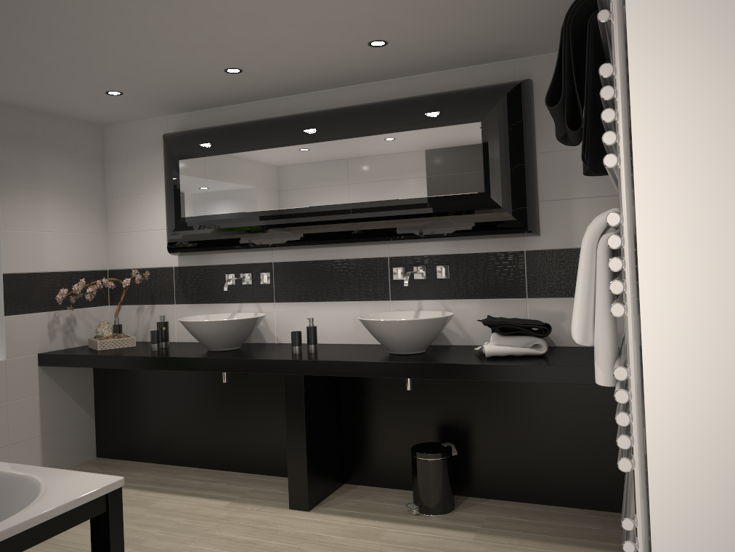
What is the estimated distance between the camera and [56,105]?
14.2ft

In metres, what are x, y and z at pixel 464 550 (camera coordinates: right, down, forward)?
(0.46, 1.29, 3.08)

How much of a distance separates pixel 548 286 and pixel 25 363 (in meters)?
3.45

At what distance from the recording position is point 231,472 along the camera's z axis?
4398 mm

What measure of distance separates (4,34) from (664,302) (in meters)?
3.31

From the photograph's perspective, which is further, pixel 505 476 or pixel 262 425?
pixel 262 425

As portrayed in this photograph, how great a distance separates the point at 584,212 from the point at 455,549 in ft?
6.28

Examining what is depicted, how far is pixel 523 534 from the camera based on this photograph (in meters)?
3.22

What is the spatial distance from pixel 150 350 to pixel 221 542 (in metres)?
1.52

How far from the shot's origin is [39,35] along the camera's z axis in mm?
3056

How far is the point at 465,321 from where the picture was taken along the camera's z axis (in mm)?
3915

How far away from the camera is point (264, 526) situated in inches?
136

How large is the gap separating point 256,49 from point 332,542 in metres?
2.55

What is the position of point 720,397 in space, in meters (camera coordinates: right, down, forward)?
(0.38, 0.13, 0.70)

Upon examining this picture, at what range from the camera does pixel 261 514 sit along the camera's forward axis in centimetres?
363

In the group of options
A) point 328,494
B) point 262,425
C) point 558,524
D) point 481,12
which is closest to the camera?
point 481,12

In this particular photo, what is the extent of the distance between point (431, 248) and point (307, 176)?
0.89 m

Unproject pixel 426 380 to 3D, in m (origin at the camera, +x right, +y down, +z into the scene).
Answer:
(0.35, 0.61, 3.83)

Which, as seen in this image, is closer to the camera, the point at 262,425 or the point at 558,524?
the point at 558,524

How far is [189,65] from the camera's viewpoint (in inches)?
142

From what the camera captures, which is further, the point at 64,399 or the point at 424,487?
the point at 64,399

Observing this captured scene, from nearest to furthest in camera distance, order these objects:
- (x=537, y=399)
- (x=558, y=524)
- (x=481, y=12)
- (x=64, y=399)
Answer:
(x=481, y=12), (x=558, y=524), (x=537, y=399), (x=64, y=399)

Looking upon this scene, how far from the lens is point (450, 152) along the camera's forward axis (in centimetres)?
364
